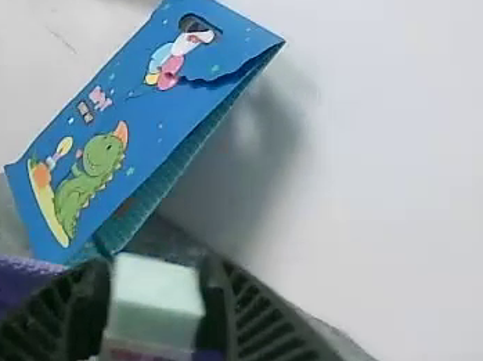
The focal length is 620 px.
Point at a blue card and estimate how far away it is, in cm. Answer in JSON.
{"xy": [133, 132], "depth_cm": 48.9}
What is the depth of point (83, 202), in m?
0.491
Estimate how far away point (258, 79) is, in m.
0.565
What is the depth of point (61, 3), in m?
0.740
